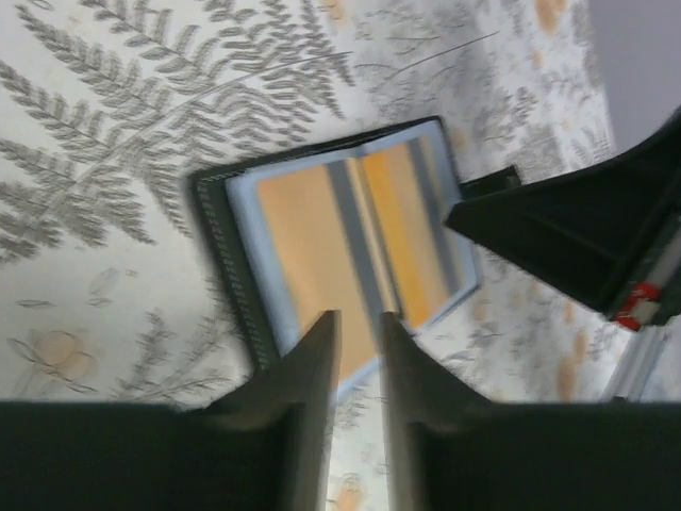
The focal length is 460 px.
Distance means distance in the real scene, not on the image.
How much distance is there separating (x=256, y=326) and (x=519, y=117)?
0.853ft

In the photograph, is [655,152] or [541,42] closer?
[655,152]

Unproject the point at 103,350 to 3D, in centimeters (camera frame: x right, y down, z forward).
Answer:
(-7.0, 2.8, 13.9)

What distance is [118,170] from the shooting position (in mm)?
145

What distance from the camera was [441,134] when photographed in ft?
0.811

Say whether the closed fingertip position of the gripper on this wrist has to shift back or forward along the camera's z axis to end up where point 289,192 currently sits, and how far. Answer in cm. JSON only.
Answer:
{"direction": "forward", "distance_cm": 2.6}

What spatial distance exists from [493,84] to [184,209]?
0.235 meters

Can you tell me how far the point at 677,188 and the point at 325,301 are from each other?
144 millimetres

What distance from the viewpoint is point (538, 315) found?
331mm

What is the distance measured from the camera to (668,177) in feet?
0.573

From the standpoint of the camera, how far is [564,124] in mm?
382

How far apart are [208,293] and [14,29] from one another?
92 mm

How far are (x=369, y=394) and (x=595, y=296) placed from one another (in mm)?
108

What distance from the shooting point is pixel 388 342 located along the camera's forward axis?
0.113 m

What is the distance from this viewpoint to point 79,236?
0.137 m

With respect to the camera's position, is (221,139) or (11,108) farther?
(221,139)

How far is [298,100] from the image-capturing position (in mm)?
193

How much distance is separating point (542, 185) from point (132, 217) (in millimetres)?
167

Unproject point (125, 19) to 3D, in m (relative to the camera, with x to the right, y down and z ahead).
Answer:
(-0.068, -0.075, 0.148)

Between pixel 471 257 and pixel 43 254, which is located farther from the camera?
pixel 471 257

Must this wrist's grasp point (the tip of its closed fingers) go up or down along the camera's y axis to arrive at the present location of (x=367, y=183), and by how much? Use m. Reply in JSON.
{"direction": "up", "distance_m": 0.052}

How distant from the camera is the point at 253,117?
178 mm

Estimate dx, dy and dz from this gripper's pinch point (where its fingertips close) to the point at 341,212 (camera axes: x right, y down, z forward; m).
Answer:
(-0.006, -0.038, 0.042)

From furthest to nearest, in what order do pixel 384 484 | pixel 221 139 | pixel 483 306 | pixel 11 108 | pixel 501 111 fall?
pixel 501 111 → pixel 483 306 → pixel 384 484 → pixel 221 139 → pixel 11 108

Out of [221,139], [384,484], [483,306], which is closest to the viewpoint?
[221,139]

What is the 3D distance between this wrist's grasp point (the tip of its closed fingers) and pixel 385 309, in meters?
0.059

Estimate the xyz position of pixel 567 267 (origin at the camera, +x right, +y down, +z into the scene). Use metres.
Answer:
(0.101, 0.005, 0.197)
